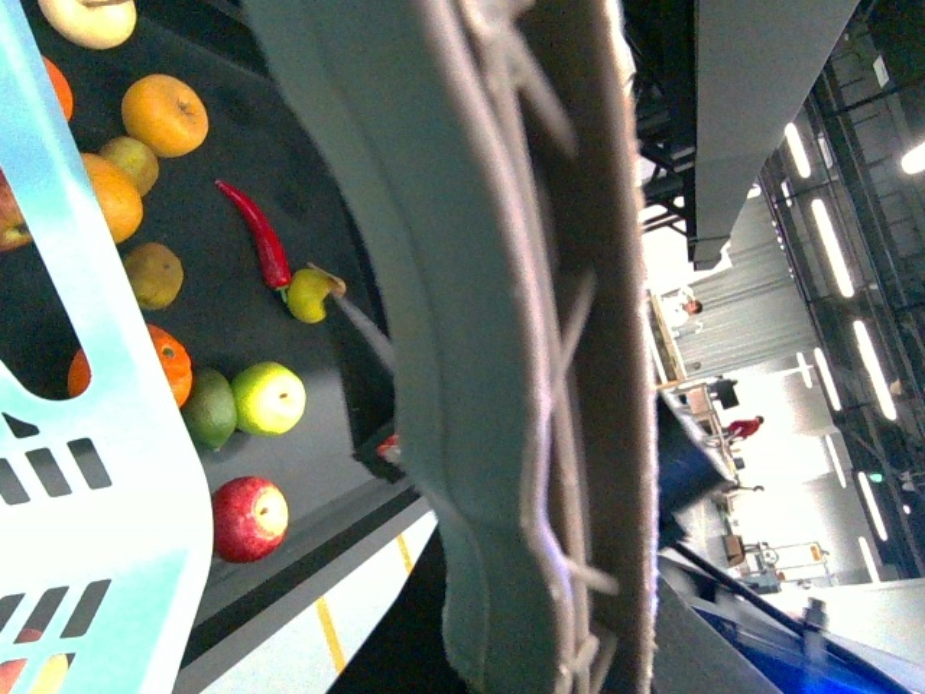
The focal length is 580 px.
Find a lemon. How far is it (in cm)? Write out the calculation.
Position in the image: (152, 266)
Edge pixels: (145, 243), (167, 306)
Span in the image = √((167 − 145)² + (306 − 243)²) = 67 px
Real span ≈ 6.1 cm
Distance = focal length × real span ÷ span in the image = 580 × 6.1 ÷ 67 = 52.8 cm
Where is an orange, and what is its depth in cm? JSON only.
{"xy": [165, 116], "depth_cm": 57.8}
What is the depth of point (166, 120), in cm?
57.9
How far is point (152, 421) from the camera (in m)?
0.219
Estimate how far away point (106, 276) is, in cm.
19.6
